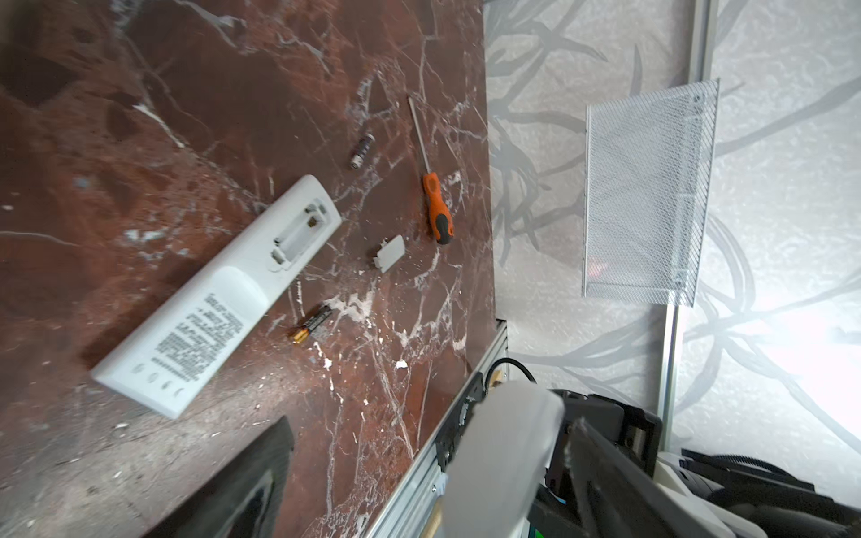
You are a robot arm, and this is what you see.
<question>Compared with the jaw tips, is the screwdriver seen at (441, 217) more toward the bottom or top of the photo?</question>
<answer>top</answer>
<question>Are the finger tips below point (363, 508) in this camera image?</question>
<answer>no</answer>
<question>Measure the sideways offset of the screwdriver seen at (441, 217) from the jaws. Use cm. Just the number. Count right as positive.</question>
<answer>2.3</answer>
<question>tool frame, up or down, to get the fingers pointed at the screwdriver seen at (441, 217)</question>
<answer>down</answer>
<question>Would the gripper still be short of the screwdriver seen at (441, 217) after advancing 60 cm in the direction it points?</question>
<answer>no</answer>
